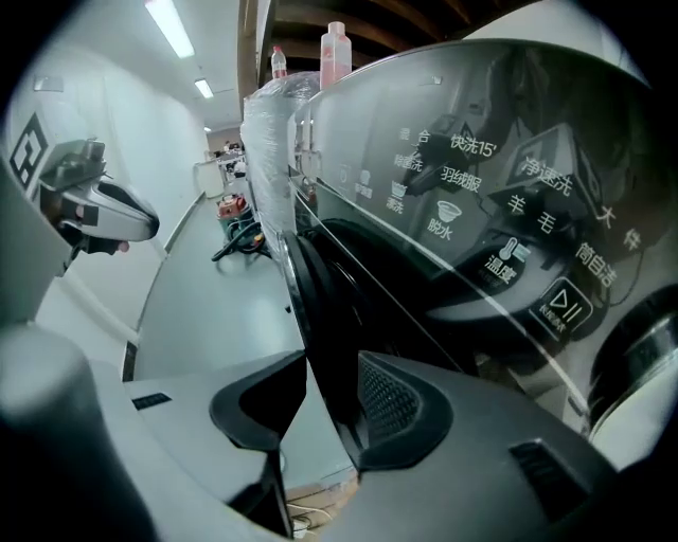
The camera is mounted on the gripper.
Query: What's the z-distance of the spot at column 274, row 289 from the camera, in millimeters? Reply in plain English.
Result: Looking through the camera, the spot at column 274, row 289 is about 1032 mm away.
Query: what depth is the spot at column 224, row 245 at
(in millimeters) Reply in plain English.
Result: The spot at column 224, row 245 sits 1312 mm from the camera.
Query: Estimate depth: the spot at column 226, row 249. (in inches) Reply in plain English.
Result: From where the picture was taken, the spot at column 226, row 249 is about 39.5 in away.
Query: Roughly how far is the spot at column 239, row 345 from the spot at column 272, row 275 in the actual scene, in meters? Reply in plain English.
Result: The vector from the spot at column 239, row 345 to the spot at column 272, row 275 has a length of 0.528 m.
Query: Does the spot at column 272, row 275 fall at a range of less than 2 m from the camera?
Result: yep
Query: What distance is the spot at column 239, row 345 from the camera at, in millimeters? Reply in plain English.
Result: From where the picture was taken, the spot at column 239, row 345 is about 750 mm away.
